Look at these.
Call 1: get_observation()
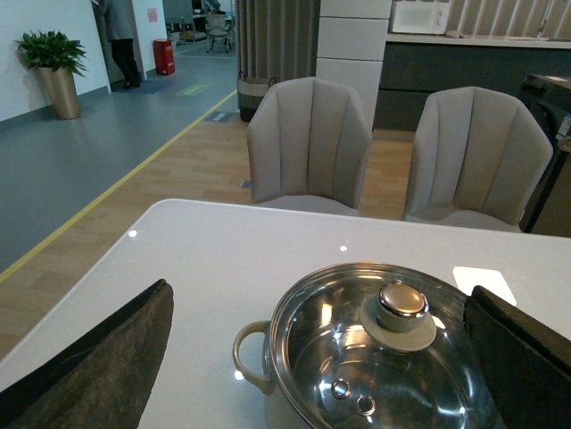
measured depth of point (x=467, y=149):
1.3 meters.
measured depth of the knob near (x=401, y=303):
0.3 meters.
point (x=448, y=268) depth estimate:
0.7 meters.
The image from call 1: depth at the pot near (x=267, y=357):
0.3 meters.
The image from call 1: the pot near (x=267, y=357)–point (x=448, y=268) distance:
0.5 meters.
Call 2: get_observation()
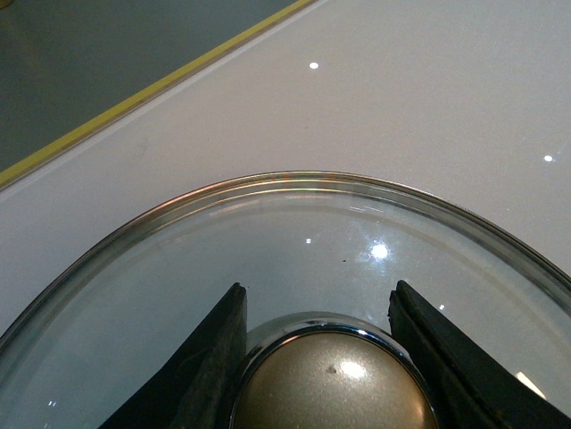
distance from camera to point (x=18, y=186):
0.2 meters.
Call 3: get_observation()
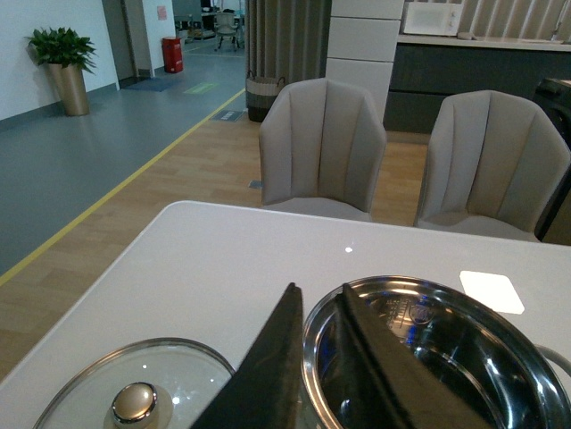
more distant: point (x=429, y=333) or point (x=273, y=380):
Point (x=429, y=333).
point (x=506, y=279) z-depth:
0.7 meters.
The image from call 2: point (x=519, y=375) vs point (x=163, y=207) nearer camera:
Point (x=519, y=375).
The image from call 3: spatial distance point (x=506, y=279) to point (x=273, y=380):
0.7 meters.
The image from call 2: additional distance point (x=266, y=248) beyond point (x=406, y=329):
0.1 meters.
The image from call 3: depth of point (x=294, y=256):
0.7 meters.
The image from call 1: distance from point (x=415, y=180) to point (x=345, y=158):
0.3 meters.
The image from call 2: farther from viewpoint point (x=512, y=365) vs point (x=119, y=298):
Point (x=119, y=298).
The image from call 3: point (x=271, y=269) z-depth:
0.7 meters.
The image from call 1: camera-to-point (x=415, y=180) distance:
1.3 meters.
